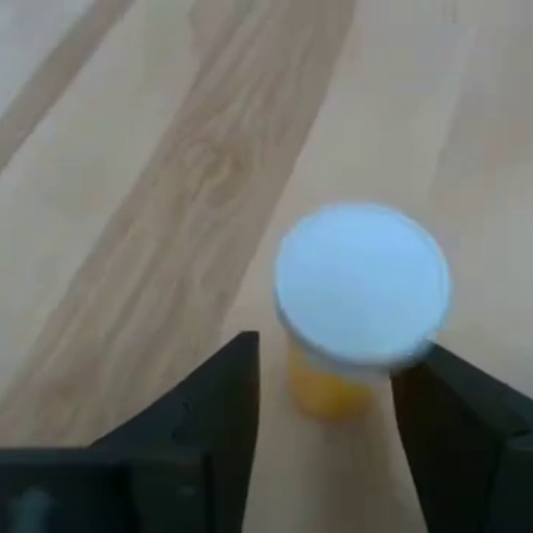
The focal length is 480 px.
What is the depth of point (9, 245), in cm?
15.2
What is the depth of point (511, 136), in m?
0.171
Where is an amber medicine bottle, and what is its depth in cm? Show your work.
Position in the image: (360, 289)
Opposite edges: (282, 321), (448, 295)
Apparent span = √((448 - 282)² + (321 - 295)²) = 168 px
True span ≈ 2.7 cm
Distance = focal length × true span / apparent span = 480 × 2.7 / 168 = 7.7 cm
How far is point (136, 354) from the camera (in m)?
0.135
